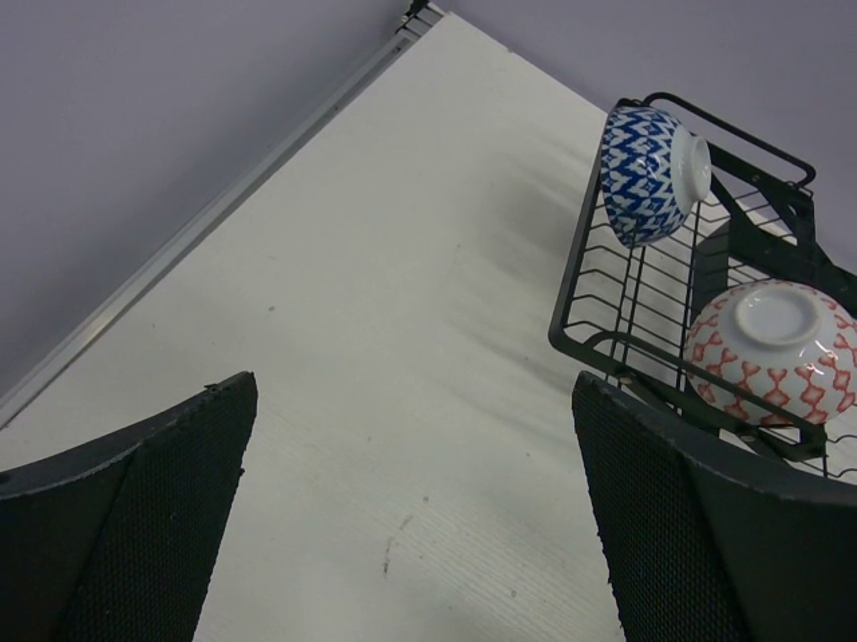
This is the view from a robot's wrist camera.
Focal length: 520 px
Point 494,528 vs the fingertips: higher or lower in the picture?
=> Lower
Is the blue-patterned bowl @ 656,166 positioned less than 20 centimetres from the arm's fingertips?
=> No
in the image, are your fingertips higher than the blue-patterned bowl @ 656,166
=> No
